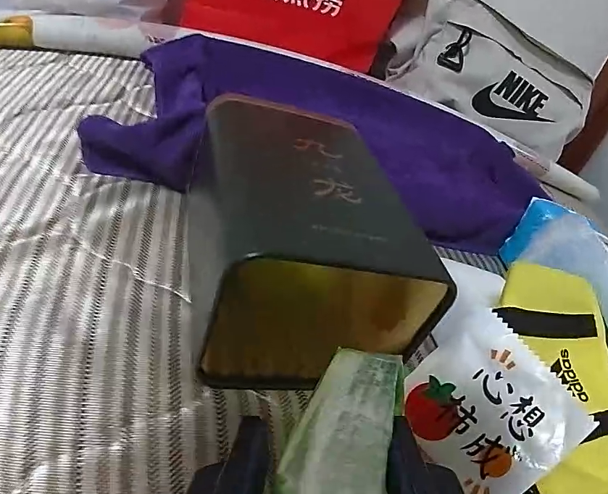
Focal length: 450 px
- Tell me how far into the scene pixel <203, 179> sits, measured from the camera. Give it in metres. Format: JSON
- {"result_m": 0.18}
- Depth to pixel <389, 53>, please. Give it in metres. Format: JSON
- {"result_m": 0.52}
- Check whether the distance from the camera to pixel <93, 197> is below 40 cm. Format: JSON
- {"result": true}
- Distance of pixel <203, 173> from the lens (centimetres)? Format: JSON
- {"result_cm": 18}
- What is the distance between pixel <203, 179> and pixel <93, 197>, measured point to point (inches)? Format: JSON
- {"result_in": 3}
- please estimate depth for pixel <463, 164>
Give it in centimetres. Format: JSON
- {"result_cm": 41}
